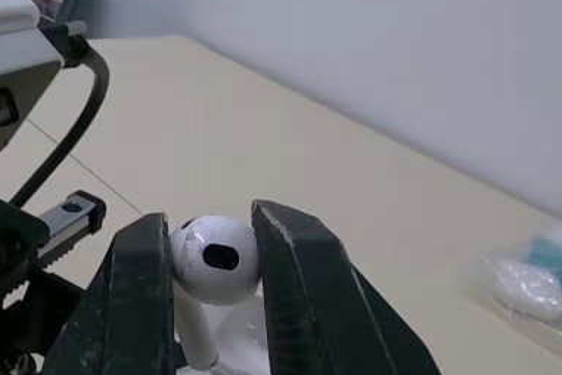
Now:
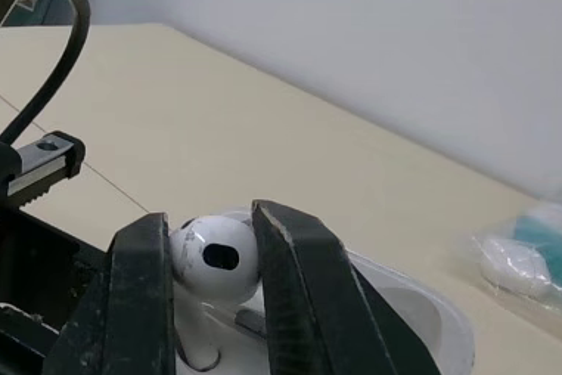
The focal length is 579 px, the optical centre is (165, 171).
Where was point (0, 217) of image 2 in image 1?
[31, 279]
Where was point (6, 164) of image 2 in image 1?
[36, 235]
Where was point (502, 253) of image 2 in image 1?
[516, 277]
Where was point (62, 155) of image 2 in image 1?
[86, 215]
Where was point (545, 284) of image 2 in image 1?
[558, 309]
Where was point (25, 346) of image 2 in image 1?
out of view
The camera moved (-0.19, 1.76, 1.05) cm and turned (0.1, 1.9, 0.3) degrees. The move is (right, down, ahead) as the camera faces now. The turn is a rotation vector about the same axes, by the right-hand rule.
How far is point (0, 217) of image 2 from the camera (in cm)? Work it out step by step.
Match in image 1: (31, 279)
Lens distortion: small
With the camera's turn undone = (31, 279) rotated by (-0.1, -1.9, -0.3) degrees = (11, 282)
Parallax in y = 282 − 217 = 65 px
Pixels from centre = 282 − 171 = 111 px
Depth = (focal length × move down − pixels from centre × move ahead) / parallax = (579 × 1.76 − 111 × 1.05) / 65 = (1019.04 − 116.55) / 65 = 902.49 / 65 = 13.9 cm
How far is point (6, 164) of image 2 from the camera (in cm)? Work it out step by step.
Match in image 1: (36, 235)
Lens distortion: small
With the camera's turn undone = (36, 235) rotated by (-0.1, -1.9, -0.3) degrees = (16, 237)
Parallax in y = 237 − 164 = 73 px
Pixels from centre = 237 − 171 = 66 px
Depth = (focal length × move down − pixels from centre × move ahead) / parallax = (579 × 1.76 − 66 × 1.05) / 73 = (1019.04 − 69.3) / 73 = 949.74 / 73 = 13.0 cm
